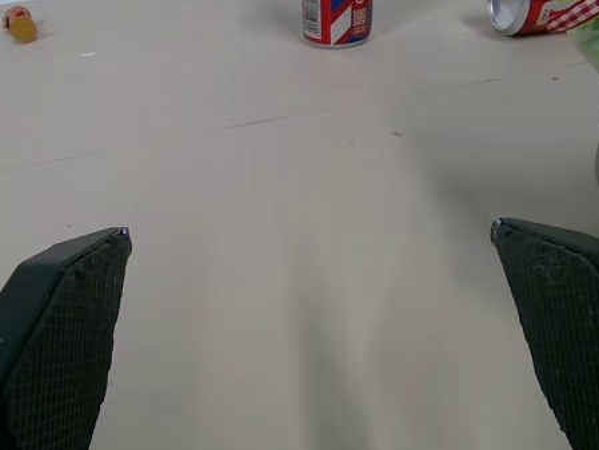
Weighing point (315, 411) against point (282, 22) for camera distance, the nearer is point (315, 411).
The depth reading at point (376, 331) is 7.6in.
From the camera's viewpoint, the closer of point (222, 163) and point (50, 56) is point (222, 163).
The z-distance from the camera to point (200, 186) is 10.5in.
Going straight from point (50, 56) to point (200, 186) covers 10.1in.
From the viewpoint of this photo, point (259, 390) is 6.9in away.
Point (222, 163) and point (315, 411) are 6.1in apart.
